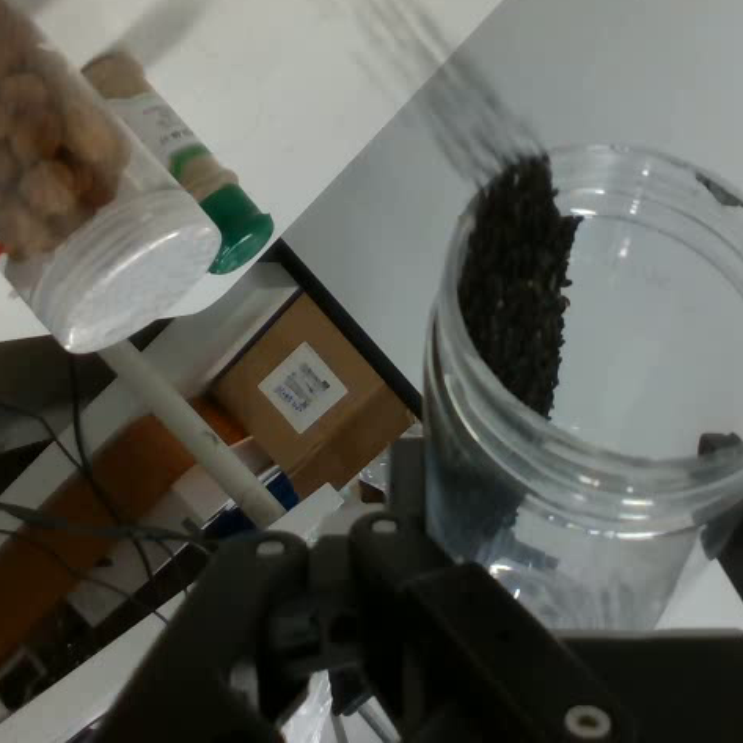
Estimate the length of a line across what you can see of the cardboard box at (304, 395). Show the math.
True size ~ 22.8 cm
Edge pixels: (258, 344), (365, 463)
Size in pixels = sqrt((365 - 258)**2 + (463 - 344)**2) = 160 px
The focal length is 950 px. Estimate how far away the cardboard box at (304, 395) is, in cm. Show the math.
Distance from the camera = focal length * true size / size in pixels = 950 * 22.8 / 160 = 135.4 cm
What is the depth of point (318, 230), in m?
1.114
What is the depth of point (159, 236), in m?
0.301
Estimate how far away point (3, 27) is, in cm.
31.4
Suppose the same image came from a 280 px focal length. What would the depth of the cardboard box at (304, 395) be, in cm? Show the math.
Distance from the camera = focal length * true size / size in pixels = 280 * 22.8 / 160 = 39.9 cm
